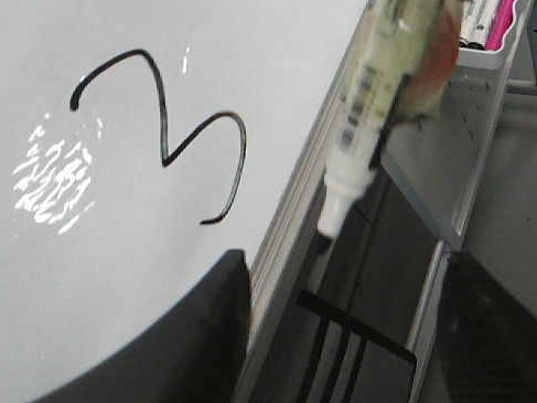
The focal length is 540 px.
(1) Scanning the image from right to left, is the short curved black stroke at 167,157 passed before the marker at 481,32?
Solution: no
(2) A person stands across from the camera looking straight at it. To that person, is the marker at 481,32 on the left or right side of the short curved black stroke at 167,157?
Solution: left
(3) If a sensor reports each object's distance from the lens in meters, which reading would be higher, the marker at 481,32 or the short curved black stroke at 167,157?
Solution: the marker
